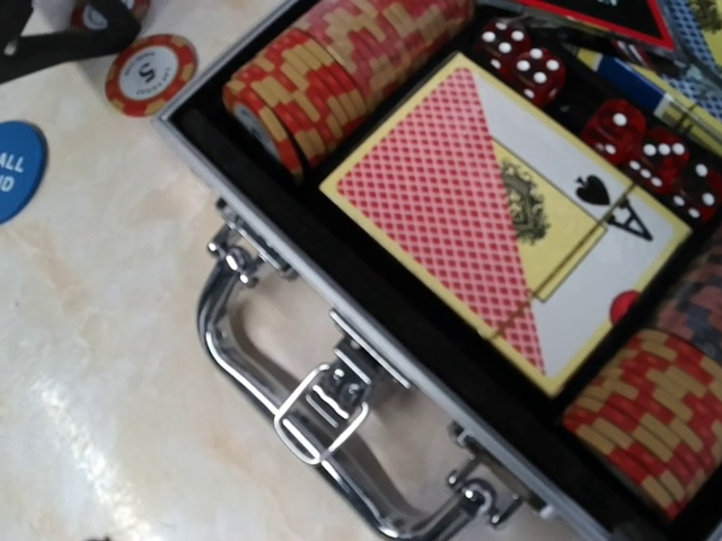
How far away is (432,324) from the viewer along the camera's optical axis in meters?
0.153

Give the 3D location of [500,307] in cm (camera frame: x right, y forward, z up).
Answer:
(3.9, 15.2, -1.0)

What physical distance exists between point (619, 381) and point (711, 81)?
0.103 metres

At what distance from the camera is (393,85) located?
0.175 meters

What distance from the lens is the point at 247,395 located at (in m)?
0.171

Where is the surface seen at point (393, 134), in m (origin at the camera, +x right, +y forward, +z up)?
(0.011, 0.171, 0.041)

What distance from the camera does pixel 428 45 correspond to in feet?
0.576

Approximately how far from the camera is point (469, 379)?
138mm

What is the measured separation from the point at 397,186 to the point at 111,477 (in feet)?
0.441

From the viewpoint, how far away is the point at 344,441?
0.159 metres

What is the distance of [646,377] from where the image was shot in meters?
0.128

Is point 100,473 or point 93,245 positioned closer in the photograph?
point 100,473

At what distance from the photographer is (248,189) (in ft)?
0.539

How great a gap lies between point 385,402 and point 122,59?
17.9cm

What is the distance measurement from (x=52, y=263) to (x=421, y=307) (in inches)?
5.65

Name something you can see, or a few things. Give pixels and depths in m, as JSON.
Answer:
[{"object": "metal handle", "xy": [243, 361], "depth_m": 0.176}, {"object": "red card deck", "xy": [496, 214], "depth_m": 0.159}]

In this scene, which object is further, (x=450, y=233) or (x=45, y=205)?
(x=45, y=205)

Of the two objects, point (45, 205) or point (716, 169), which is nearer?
point (716, 169)
